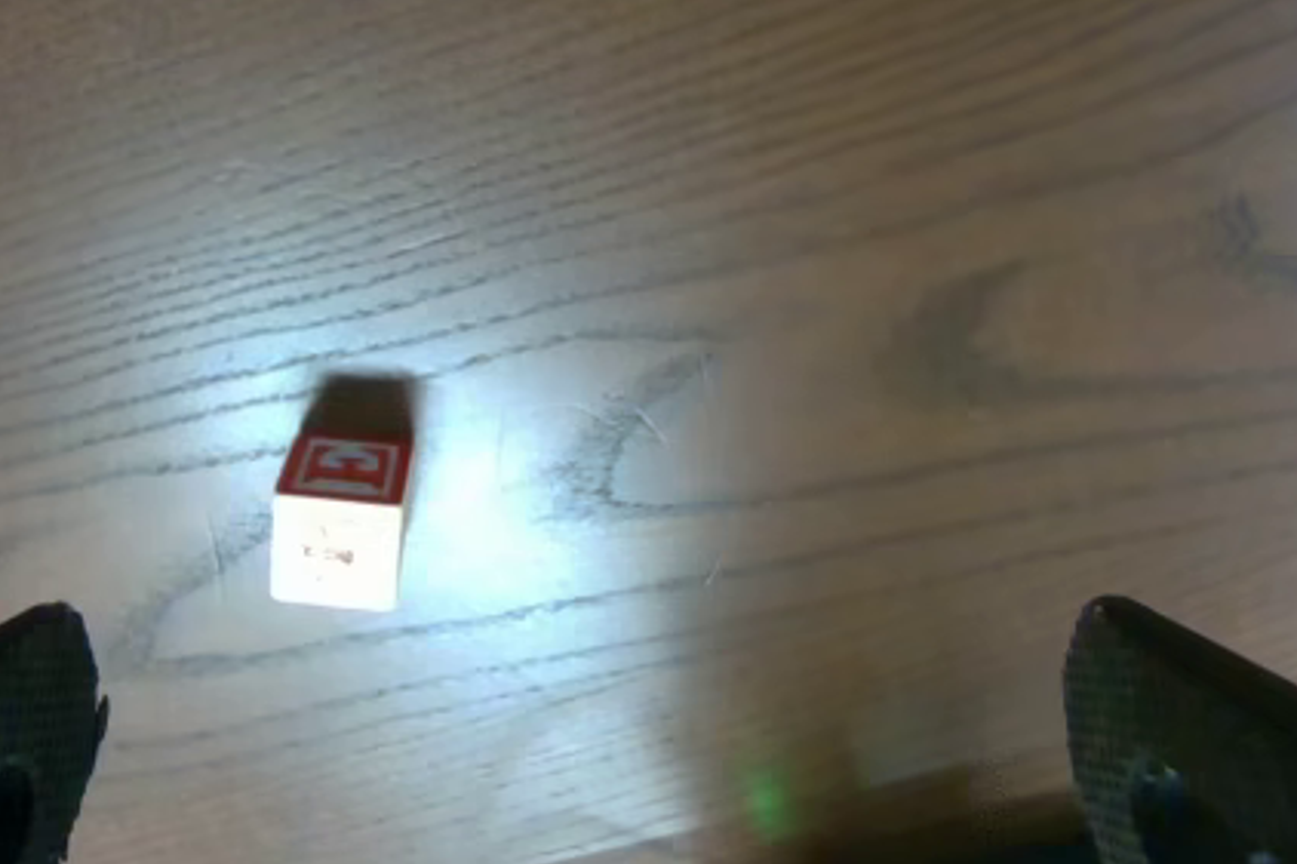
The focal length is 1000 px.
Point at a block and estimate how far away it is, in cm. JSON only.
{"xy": [345, 475], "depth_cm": 23.8}
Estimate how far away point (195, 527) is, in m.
0.27
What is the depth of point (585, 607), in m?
0.28
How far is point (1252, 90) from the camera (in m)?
0.23
